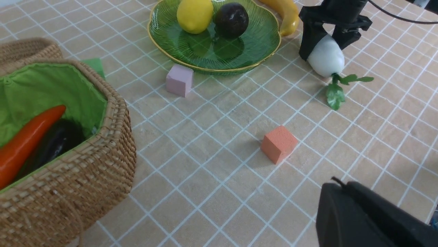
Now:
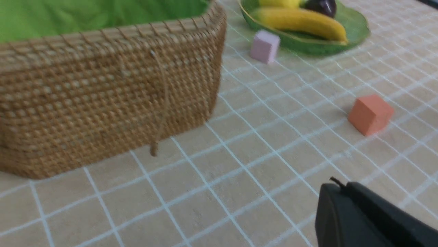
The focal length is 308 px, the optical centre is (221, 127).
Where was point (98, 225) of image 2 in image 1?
out of view
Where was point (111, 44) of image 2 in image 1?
[11, 202]
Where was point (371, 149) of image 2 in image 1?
[280, 180]
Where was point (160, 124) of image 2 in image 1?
[82, 226]
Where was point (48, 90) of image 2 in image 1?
out of view
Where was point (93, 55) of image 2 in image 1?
out of view
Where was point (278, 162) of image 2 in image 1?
[200, 218]
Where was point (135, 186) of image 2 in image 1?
out of view
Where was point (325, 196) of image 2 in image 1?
on the gripper
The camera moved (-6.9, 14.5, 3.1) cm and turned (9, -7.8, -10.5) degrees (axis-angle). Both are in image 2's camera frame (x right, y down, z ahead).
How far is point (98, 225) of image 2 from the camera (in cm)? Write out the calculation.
Same point in image 1: out of view, so can't triangulate
Depth ~ 27.8 cm
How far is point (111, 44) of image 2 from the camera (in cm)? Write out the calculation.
Same point in image 1: (11, 202)
Lens distortion: small
Corrected for the turn = (11, 202) rotated by (-9, 7.8, 10.5) degrees = (47, 212)
Shift in y = 212 - 44 = 168 px
Pixels from centre = 212 - 127 = 85 px
Depth = (focal length * move down - pixels from centre * move ahead) / shift = (308 * 14.5 - 85 * 3.1) / 168 = (4466 - 263.5) / 168 = 4202.5 / 168 = 25.0 cm
